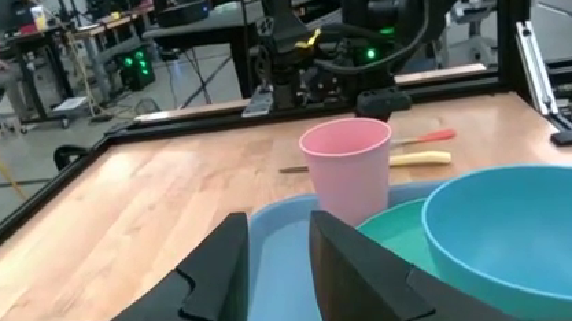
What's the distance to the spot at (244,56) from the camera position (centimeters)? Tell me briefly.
The spot at (244,56) sits 118.8 centimetres from the camera.
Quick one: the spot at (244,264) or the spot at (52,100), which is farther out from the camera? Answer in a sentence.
In terms of distance to the camera, between the spot at (52,100) and the spot at (244,264) the larger belongs to the spot at (52,100).
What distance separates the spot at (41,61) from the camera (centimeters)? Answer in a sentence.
The camera's distance to the spot at (41,61) comes out to 417.5 centimetres.
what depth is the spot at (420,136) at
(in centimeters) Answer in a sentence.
The spot at (420,136) lies at roughly 63.7 centimetres from the camera.
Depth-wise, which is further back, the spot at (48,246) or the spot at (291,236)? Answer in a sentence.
When the spot at (48,246) and the spot at (291,236) are compared by camera distance, the farther is the spot at (48,246).
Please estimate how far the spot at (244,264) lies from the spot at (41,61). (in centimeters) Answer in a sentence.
The spot at (41,61) lies at a distance from the spot at (244,264) of about 487.1 centimetres.
